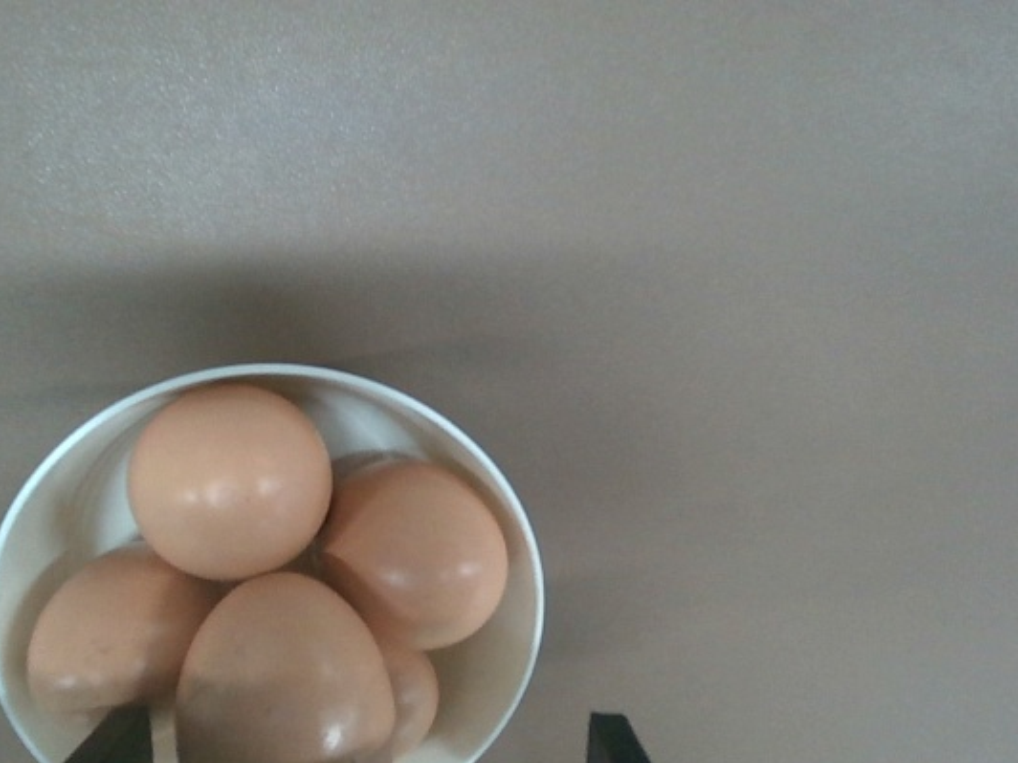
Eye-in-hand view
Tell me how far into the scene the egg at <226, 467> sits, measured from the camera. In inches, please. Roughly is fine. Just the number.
6

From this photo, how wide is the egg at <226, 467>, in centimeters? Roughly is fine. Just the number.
4

